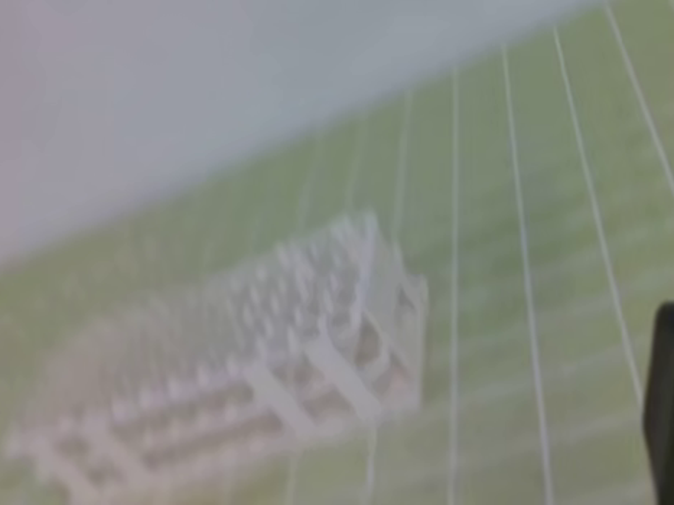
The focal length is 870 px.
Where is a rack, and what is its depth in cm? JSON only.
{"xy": [364, 354], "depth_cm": 46.4}
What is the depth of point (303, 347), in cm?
45.2
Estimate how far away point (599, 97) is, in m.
0.63
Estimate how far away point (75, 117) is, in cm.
89.3
